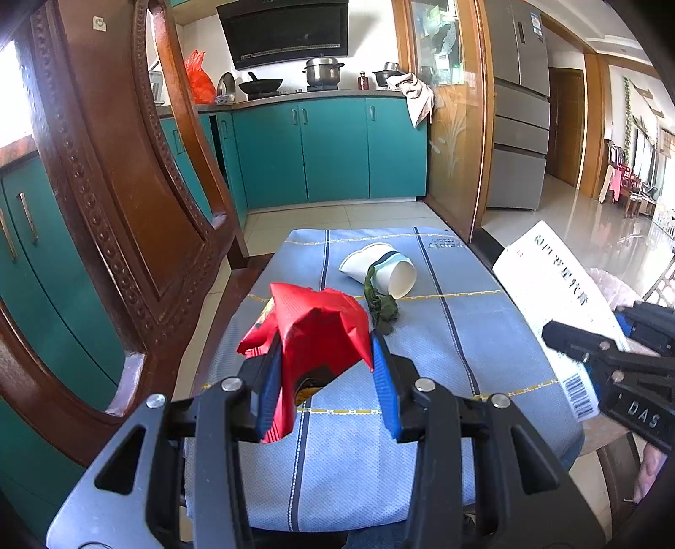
From where the picture was taken, the crumpled red wrapper at pixel (314, 324) is about 0.108 m away.
The distance of the blue striped cloth at pixel (484, 338) from the wilted green stem at pixel (379, 305) is about 0.135 m.
Along the camera's viewing axis, the spot at (315, 194) is 1.686 m out.
Looking through the camera, the spot at (186, 253) is about 0.255 m away.
The range from the camera to the blue striped cloth at pixel (484, 338) is 0.254 m.
The camera depth at the white paper cup at pixel (384, 271) is 0.310 m.
From the lens, the wilted green stem at pixel (379, 305) is about 0.299 m away.
In this image, the depth of the long white medicine box at pixel (547, 295) is roughly 0.116 m.
